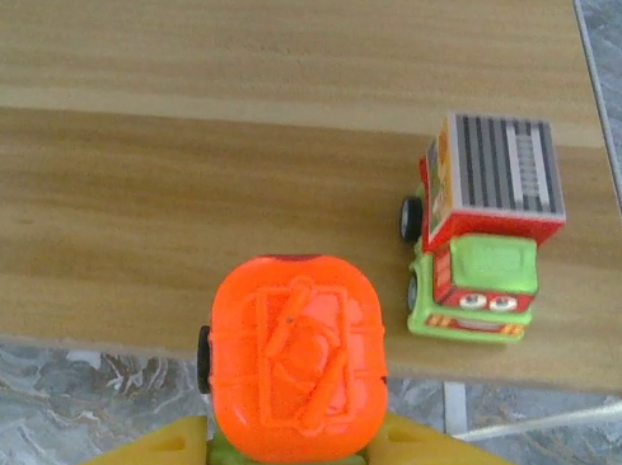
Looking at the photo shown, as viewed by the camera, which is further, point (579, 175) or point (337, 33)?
point (337, 33)

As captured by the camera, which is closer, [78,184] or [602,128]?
[78,184]

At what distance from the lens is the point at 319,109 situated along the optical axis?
0.559 ft

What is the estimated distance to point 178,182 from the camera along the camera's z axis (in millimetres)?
155

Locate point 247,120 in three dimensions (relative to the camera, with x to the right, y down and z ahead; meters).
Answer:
(-0.021, -0.038, 0.167)

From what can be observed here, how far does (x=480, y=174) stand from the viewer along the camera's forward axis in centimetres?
11.9

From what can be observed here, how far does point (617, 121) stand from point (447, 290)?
0.35 meters

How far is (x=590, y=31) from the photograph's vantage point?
1.408 ft

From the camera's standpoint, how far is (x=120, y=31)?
18.2cm

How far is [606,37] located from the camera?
42.7cm

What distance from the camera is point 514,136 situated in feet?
0.41

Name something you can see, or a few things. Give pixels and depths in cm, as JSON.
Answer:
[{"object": "orange-topped green plastic toy truck", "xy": [295, 360], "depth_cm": 6.5}]

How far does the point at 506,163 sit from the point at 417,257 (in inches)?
1.30

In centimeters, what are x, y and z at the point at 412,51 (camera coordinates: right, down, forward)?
(3.6, -6.5, 18.4)

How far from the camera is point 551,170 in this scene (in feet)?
0.40

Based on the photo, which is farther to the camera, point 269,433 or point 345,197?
point 345,197

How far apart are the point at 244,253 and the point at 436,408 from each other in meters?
0.19
